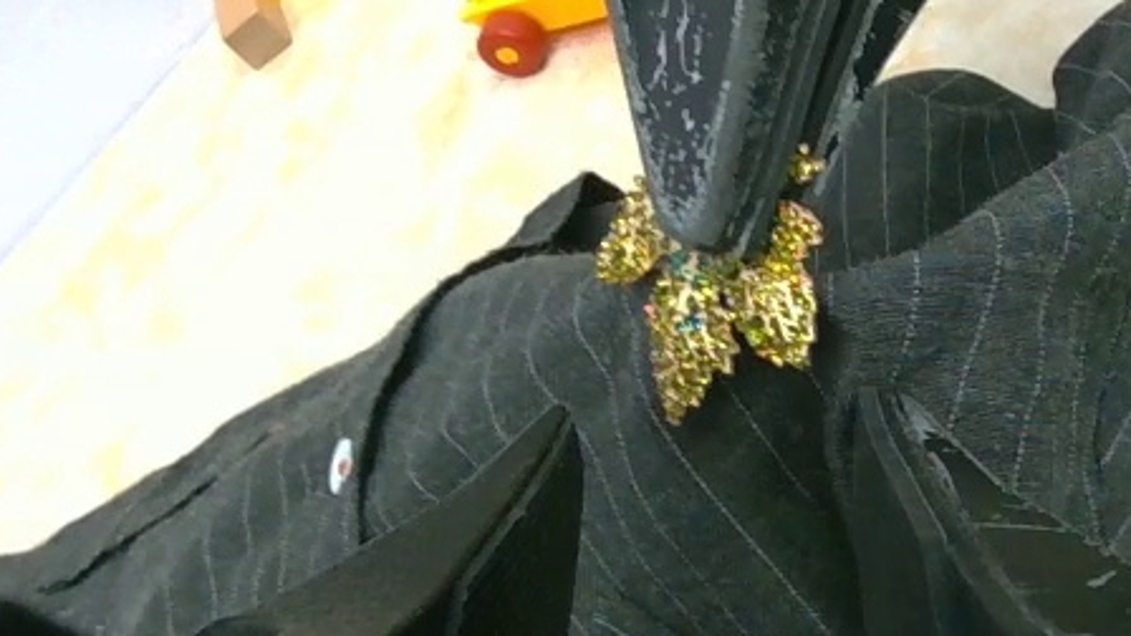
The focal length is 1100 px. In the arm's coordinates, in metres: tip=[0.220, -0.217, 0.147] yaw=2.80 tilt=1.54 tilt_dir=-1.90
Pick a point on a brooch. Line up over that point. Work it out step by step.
Brooch: at (730, 301)
Where the gripper would land: (729, 424)
Error right in the picture ≈ 0.008 m
Error up in the picture ≈ 0.007 m
Picture right, in the arm's axes = (cos(yaw), sin(yaw)) = (cos(2.80), sin(2.80)) = (-0.942, 0.335)
Picture up, in the arm's axes = (-sin(yaw), cos(yaw)) = (-0.335, -0.942)
Move = error right × picture right + error up × picture up = 0.008 × (-0.942, 0.335) + 0.007 × (-0.335, -0.942) = (-0.010, -0.004) m
New position = tip + move = (0.220, -0.217) + (-0.010, -0.004) = (0.210, -0.221) m
Distance to move = √((-0.010)² + (-0.004)²) = 0.011 m
Lined up already (within 0.02 m)? 0.011 < 0.02, so yes
